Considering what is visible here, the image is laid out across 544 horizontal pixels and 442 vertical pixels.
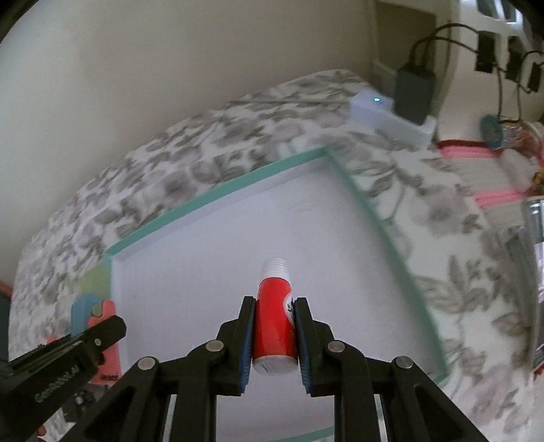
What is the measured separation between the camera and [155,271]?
0.740 ft

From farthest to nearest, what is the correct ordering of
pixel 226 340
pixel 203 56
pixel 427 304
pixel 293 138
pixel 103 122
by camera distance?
1. pixel 103 122
2. pixel 203 56
3. pixel 293 138
4. pixel 427 304
5. pixel 226 340

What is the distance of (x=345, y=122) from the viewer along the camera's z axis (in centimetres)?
27.7

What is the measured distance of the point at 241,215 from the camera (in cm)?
23.2

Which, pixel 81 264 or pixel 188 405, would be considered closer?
pixel 188 405

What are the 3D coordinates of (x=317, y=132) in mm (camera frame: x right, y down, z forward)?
(58, -116, 276)

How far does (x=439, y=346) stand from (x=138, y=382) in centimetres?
17.1

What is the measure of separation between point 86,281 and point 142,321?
16.2cm

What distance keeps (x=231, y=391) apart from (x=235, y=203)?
19.9 centimetres

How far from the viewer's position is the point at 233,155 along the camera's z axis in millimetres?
277

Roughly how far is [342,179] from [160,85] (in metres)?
0.406

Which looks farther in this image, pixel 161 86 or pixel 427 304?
pixel 161 86

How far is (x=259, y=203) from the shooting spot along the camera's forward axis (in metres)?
0.234

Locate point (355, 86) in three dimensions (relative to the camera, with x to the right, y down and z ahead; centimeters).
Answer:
(14.4, -24.2, 33.0)

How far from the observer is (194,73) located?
1.188 ft

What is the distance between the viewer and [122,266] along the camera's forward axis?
0.244 metres

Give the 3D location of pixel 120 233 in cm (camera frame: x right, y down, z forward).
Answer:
(-22.5, 1.3, 28.1)

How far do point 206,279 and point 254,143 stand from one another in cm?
18.7

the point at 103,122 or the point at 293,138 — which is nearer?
the point at 293,138

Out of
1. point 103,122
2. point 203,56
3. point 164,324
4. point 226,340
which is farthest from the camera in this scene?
point 103,122

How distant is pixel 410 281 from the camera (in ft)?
0.447

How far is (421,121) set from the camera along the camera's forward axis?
0.672ft

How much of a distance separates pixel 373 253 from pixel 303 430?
15.9 centimetres
